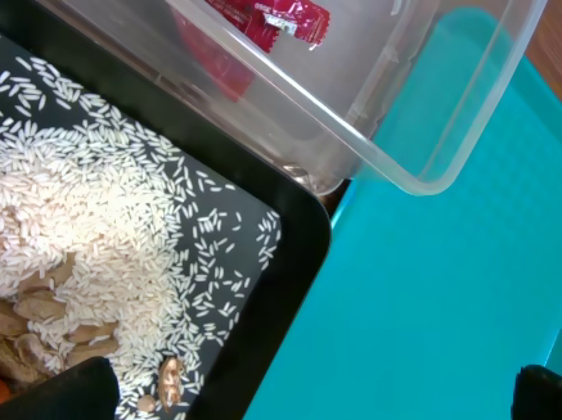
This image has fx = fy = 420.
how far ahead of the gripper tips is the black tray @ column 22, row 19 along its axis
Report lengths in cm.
11.8 cm

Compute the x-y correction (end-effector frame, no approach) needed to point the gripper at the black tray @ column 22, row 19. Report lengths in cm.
11.9 cm to the left, 7.6 cm up

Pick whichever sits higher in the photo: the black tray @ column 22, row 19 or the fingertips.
the black tray @ column 22, row 19

